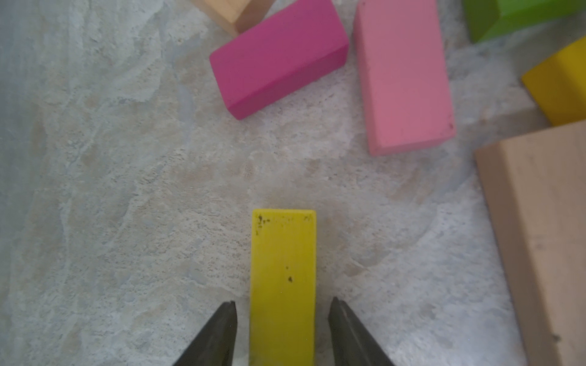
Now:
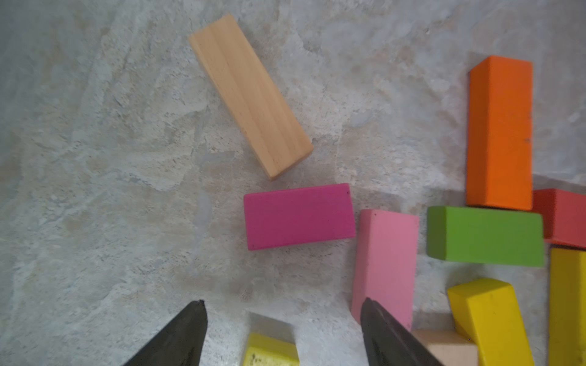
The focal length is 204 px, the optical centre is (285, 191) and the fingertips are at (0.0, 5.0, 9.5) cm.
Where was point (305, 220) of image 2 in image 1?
[280, 49]
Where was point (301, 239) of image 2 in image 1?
[280, 73]
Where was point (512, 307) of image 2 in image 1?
out of view
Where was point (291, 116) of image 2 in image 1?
out of view
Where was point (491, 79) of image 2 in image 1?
out of view
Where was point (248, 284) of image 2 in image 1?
[246, 160]
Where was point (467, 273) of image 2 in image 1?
[554, 42]
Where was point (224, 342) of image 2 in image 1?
[237, 226]
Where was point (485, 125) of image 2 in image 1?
out of view
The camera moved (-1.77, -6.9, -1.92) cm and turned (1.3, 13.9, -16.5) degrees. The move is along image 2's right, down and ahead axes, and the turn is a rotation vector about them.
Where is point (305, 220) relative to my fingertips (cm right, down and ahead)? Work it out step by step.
Same point in image 1: (280, 49)
Lens distortion: small
With the camera's turn undone = (280, 49) rotated by (-1.3, -13.9, 16.5) degrees = (271, 52)
Parallax in y = 52 - 220 = -168 px
Pixels from centre = 52 - 191 = -139 px
Depth = (focal length * move down - pixels from centre * move ahead) / parallax = (204 * (-6.9) - (-139) * (-1.92)) / (-168) = (-1407.6 - 266.88) / (-168) = -1674.48 / (-168) = 10.0 cm
Right of the camera = (x - centre x) * depth / focal length = (305 - 285) * 10.0 / 204 = 1.0 cm
Down from the camera = (y - centre y) * depth / focal length = (220 - 191) * 10.0 / 204 = 1.4 cm
From the fingertips = (right, down, depth) - fingertips = (1.0, 1.4, 10.0) - (0.0, 5.0, 9.5) = (1.0, -3.6, 0.5) cm
Between the fingers? no
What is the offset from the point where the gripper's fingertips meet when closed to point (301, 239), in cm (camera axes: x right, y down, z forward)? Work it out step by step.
Same point in image 1: (280, 73)
Lens distortion: small
With the camera's turn undone = (280, 73) rotated by (-1.3, -13.9, 16.5) degrees = (264, 74)
Parallax in y = 74 - 239 = -165 px
Pixels from centre = 74 - 191 = -117 px
Depth = (focal length * move down - pixels from centre * move ahead) / parallax = (204 * (-6.9) - (-117) * (-1.92)) / (-165) = (-1407.6 - 224.64) / (-165) = -1632.24 / (-165) = 9.9 cm
Right of the camera = (x - centre x) * depth / focal length = (301 - 285) * 9.9 / 204 = 0.8 cm
Down from the camera = (y - centre y) * depth / focal length = (239 - 191) * 9.9 / 204 = 2.3 cm
From the fingertips = (right, down, depth) - fingertips = (0.8, 2.3, 9.9) - (0.0, 5.0, 9.5) = (0.8, -2.7, 0.4) cm
Between the fingers? no
